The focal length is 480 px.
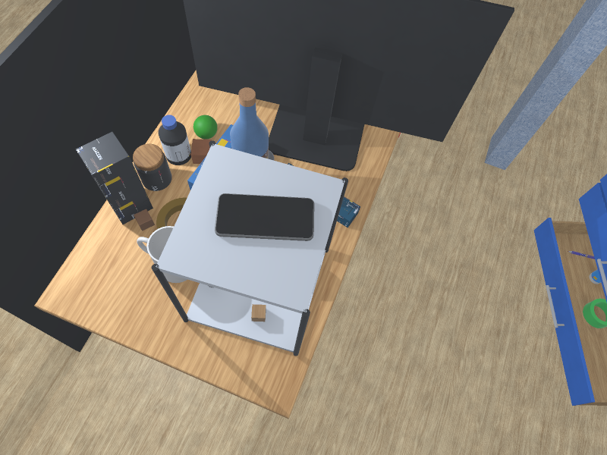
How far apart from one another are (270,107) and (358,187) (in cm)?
31.3

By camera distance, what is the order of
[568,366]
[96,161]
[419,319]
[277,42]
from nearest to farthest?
[96,161]
[277,42]
[568,366]
[419,319]

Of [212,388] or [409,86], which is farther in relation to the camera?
[212,388]

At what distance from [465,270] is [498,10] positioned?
4.719ft

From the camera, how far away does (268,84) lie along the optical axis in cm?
106.2

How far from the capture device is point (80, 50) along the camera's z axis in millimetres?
1198

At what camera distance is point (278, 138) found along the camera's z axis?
1166 mm

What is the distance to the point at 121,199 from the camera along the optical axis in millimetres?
977

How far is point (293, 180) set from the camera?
785mm

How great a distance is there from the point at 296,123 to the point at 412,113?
29.6 cm

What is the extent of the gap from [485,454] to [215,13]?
1.705m

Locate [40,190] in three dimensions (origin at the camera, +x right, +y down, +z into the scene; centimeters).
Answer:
(-68.5, -9.6, 125.2)

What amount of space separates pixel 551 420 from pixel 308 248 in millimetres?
1587

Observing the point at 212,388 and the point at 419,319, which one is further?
the point at 419,319

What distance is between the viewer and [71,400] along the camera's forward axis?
1.736 meters

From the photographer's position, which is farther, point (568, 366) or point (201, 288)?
point (568, 366)

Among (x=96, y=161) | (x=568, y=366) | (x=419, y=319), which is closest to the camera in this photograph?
(x=96, y=161)

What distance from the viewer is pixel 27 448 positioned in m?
1.659

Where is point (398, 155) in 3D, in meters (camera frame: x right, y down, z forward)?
(0.456, -0.343, 2.299)

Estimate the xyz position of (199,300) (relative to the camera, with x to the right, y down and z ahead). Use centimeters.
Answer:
(-21.2, 14.9, 97.5)

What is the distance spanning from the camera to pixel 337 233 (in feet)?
3.526

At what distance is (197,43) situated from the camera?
100.3 centimetres

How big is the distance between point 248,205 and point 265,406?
1.327 ft
